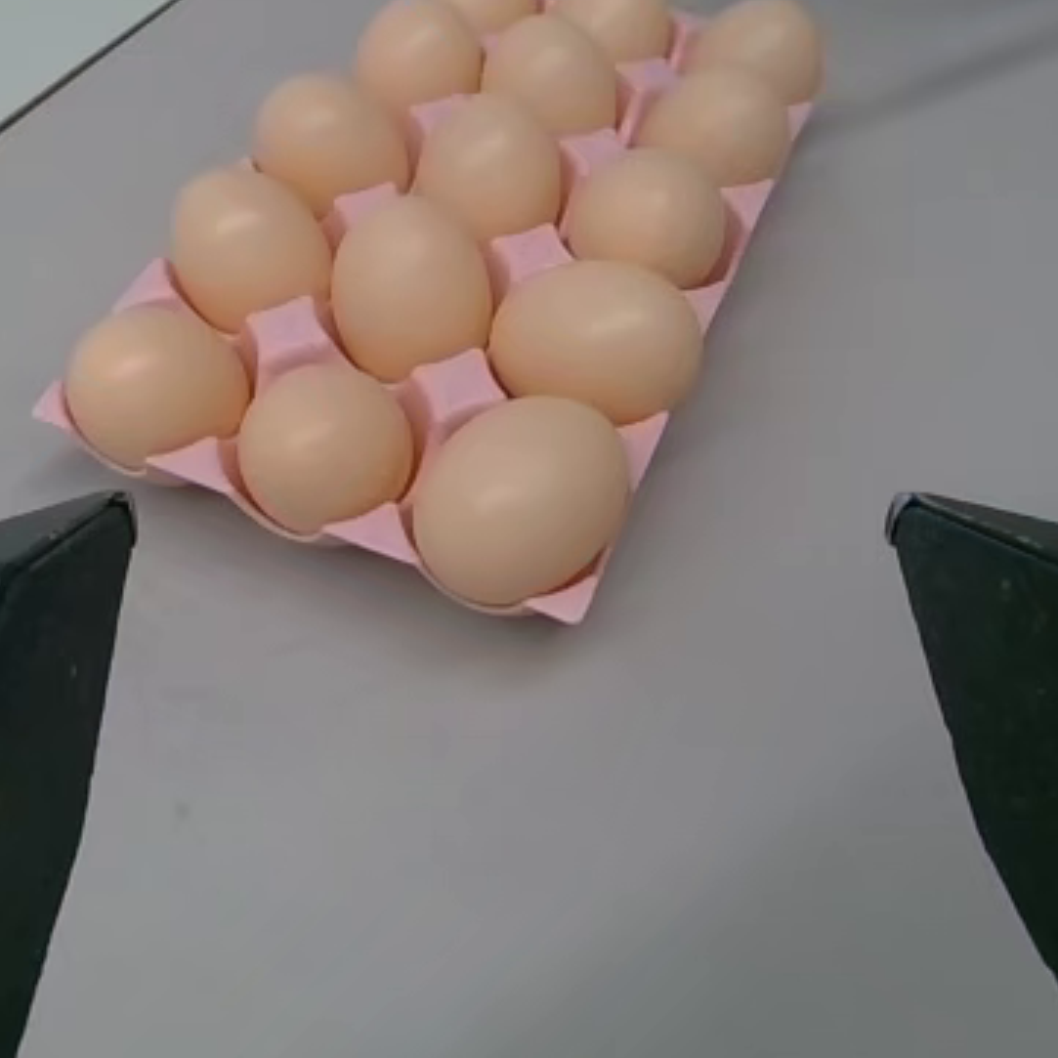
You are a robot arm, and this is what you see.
Can you tell whether the corner egg at 602,335 is broader than 4 inches? Yes or no?
no

